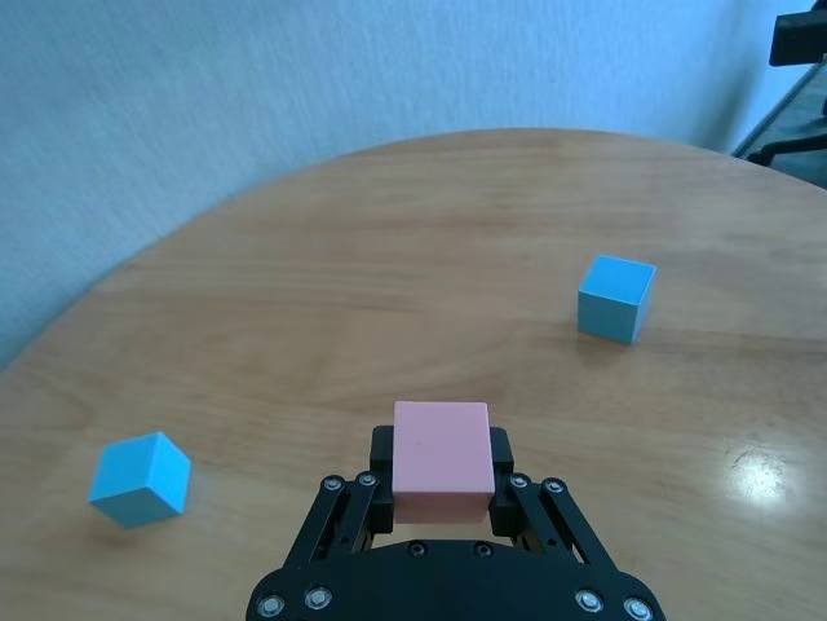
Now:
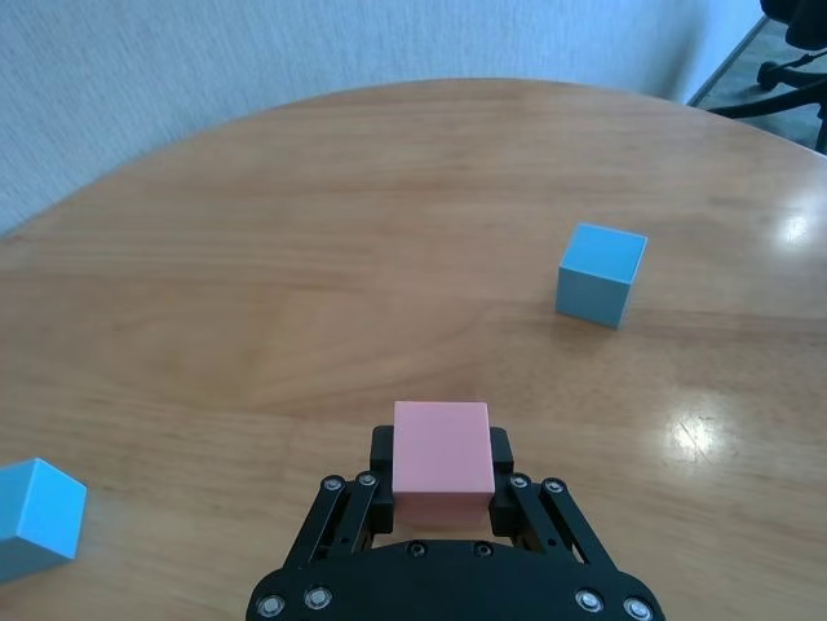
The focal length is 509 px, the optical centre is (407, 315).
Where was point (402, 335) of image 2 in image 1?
[446, 348]
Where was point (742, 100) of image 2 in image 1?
[804, 133]
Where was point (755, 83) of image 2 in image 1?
[819, 116]
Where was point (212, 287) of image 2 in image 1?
[288, 307]
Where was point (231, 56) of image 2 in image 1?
[307, 113]
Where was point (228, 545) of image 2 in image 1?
[299, 509]
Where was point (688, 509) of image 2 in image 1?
[682, 494]
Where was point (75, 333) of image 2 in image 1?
[178, 342]
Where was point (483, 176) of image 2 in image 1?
[521, 215]
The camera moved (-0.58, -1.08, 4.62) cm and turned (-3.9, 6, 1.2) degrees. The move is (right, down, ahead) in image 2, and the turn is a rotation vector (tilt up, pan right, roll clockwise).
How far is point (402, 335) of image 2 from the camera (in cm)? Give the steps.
Same point in image 1: (446, 348)
Lens distortion: small
With the camera's turn undone = (446, 348) rotated by (3.9, -6, -1.2) degrees = (393, 313)
Parallax in y = 313 − 335 = -22 px
Pixels from centre = 313 − 315 = -2 px
Depth = (focal length × move down − pixels from centre × move ahead) ÷ parallax = (509 × (-1.08) − (-2) × 4.62) ÷ (-22) = (-549.72 − (-9.24)) ÷ (-22) = -540.48 ÷ (-22) = 24.6 cm
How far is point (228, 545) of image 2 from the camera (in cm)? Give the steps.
Same point in image 1: (299, 509)
Lens distortion: small
With the camera's turn undone = (299, 509) rotated by (3.9, -6, -1.2) degrees = (249, 478)
Parallax in y = 478 − 545 = -67 px
Pixels from centre = 478 − 315 = 163 px
Depth = (focal length × move down − pixels from centre × move ahead) ÷ parallax = (509 × (-1.08) − 163 × 4.62) ÷ (-67) = (-549.72 − 753.06) ÷ (-67) = -1302.78 ÷ (-67) = 19.4 cm
